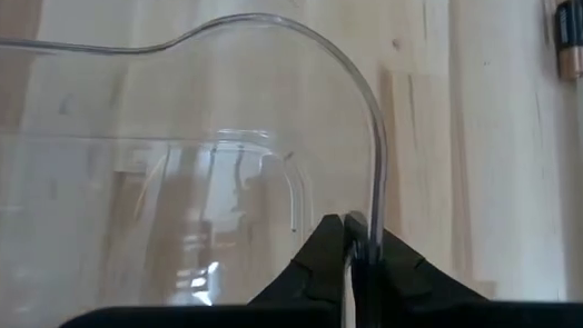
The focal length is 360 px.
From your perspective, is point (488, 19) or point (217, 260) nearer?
point (217, 260)

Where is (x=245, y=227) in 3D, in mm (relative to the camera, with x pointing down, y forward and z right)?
(32, 186, -23)

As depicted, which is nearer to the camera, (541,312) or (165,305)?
(541,312)

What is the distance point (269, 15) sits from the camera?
8.06 inches

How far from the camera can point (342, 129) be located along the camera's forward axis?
0.656ft

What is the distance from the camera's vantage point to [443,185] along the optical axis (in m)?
0.202

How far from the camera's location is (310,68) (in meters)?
0.203

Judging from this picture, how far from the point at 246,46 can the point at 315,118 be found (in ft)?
0.179

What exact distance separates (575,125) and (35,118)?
30.5 cm

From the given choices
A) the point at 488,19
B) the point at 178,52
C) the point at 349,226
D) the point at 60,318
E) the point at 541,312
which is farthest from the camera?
the point at 488,19

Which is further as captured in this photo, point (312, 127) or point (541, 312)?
point (312, 127)

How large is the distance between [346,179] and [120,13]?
0.482 feet

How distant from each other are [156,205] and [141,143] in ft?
0.104

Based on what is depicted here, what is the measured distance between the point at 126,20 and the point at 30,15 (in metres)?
0.044

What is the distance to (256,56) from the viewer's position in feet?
0.657

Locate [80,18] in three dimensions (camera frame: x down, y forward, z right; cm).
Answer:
(-7.4, 19.1, -10.7)

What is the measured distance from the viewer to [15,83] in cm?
18.2

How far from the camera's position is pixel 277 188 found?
191 millimetres

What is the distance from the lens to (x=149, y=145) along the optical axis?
18.6 centimetres

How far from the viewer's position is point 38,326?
0.168 metres

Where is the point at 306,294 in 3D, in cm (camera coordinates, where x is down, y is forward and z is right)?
(2.2, 6.1, 0.3)

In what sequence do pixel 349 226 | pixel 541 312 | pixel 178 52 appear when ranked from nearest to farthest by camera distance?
pixel 541 312 < pixel 349 226 < pixel 178 52
